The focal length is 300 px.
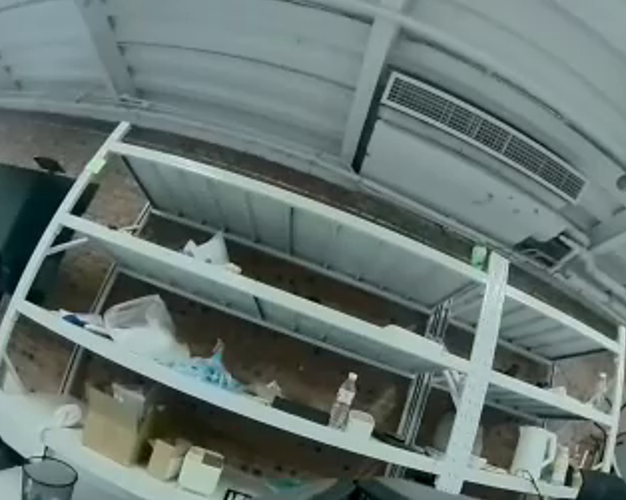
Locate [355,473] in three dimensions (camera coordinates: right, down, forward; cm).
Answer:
(20.9, 115.3, 127.6)

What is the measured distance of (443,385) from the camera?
143.3 centimetres

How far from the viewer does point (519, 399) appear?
4.005ft

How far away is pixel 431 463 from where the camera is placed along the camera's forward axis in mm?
831

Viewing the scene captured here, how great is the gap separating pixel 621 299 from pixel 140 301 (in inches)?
116.97

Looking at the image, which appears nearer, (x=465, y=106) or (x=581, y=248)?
(x=465, y=106)

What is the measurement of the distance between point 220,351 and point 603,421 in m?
1.920

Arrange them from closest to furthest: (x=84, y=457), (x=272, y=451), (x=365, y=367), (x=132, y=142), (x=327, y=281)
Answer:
(x=84, y=457) → (x=272, y=451) → (x=365, y=367) → (x=327, y=281) → (x=132, y=142)

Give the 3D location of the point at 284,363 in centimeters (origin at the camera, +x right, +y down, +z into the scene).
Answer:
(-16.1, 59.3, 151.0)

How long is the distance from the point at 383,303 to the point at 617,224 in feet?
5.373

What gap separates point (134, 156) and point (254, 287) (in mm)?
846

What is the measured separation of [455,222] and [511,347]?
0.886m

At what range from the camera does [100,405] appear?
86.9 centimetres

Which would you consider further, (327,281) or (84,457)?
(327,281)

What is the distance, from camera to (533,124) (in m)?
1.415

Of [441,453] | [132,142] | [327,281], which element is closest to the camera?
[441,453]

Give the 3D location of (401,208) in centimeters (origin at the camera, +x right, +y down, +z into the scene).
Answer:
(56.3, -28.2, 192.5)

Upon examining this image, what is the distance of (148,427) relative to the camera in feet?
3.016

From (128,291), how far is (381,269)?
1.404 metres

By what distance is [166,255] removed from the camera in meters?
1.083

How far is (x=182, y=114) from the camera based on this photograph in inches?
79.50

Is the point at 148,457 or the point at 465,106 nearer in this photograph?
the point at 148,457

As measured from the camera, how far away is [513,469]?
93.7 centimetres
